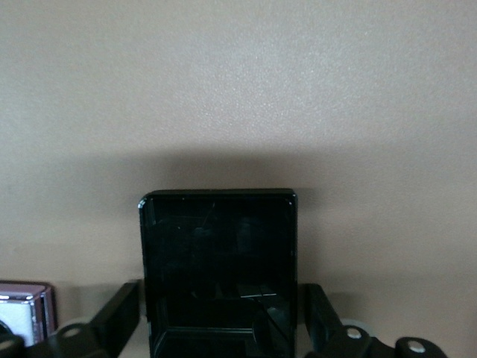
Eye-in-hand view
Input: Would a hand coming straight in from the right edge of the frame pass the lilac-white phone @ <26, 310>'s horizontal position before reaching the long black phone @ <217, 254>'s?
Output: no
Input: When handing tools across in bottom-to-top image order, which of the lilac-white phone @ <26, 310> or the long black phone @ <217, 254> passes over last?
Output: the long black phone
Input: If the next step is backing off from the lilac-white phone @ <26, 310>, which way, left or right in the camera image, should the gripper head?
Output: right
